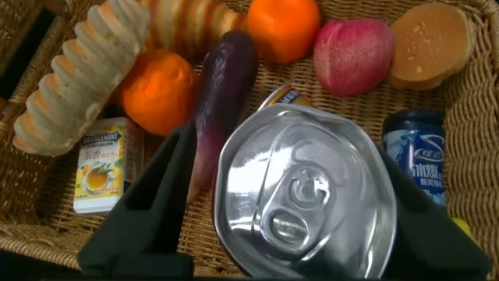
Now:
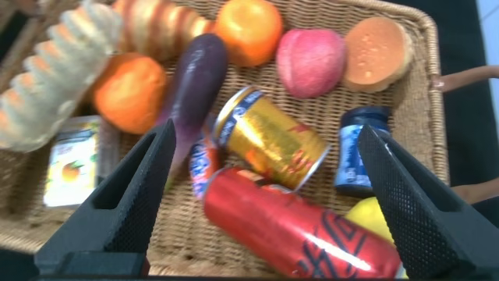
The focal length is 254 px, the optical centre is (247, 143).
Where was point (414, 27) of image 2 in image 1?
[475, 13]
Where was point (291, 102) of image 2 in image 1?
[328, 101]
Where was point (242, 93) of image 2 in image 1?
[277, 93]
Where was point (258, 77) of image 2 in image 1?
[291, 74]
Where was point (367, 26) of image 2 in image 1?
[419, 14]
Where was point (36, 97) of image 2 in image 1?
[62, 99]
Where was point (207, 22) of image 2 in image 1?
[236, 15]
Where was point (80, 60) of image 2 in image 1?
[107, 59]
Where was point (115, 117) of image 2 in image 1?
[142, 119]
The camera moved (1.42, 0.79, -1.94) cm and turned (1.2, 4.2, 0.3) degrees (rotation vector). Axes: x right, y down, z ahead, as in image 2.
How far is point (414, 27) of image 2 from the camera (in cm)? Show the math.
Match in image 1: (475, 13)
Lens distortion: small
With the camera's turn undone = (475, 13) rotated by (-1.2, -4.2, -0.3) degrees = (441, 26)
Disparity in x = 441 - 414 = 27 px
Pixels from centre = 441 - 247 = 194 px
Depth = (focal length * move right - pixels from centre * move ahead) / disparity = (254 * 1.42 - 194 * (-1.94)) / 27 = (360.68 - (-376.36)) / 27 = 737.04 / 27 = 27.3 cm
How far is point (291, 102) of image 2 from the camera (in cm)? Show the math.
Match in image 1: (328, 101)
Lens distortion: small
With the camera's turn undone = (328, 101) rotated by (-1.2, -4.2, -0.3) degrees = (307, 107)
Disparity in x = 307 - 291 = 16 px
Pixels from centre = 307 - 247 = 60 px
Depth = (focal length * move right - pixels from centre * move ahead) / disparity = (254 * 1.42 - 60 * (-1.94)) / 16 = (360.68 - (-116.4)) / 16 = 477.08 / 16 = 29.8 cm
